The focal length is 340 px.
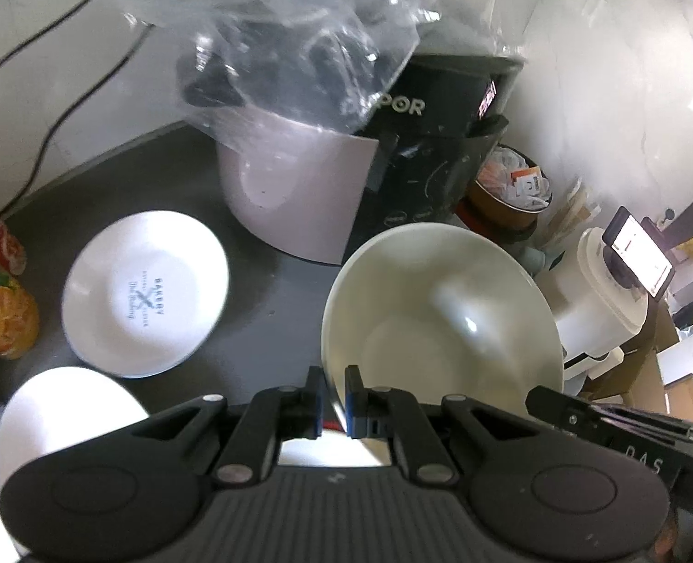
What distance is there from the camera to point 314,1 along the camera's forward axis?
134 millimetres

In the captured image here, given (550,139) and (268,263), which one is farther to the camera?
(550,139)

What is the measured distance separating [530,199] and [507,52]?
1.958 feet

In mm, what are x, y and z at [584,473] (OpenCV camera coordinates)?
(50, 39, 50)

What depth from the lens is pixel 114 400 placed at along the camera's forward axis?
22.6cm

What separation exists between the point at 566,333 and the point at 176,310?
0.619 metres

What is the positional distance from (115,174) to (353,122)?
1.183ft

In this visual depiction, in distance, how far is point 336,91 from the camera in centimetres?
14.8

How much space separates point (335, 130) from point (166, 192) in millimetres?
304

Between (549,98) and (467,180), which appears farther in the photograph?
(549,98)

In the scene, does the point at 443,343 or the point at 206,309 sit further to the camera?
the point at 206,309

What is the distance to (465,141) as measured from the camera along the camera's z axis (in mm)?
208

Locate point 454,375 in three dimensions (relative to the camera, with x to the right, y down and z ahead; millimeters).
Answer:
(72, 62, 214)

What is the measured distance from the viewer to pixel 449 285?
21.7 cm

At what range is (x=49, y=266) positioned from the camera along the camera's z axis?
29.6 centimetres

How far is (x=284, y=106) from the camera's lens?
16.9 centimetres

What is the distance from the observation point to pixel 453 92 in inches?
6.61
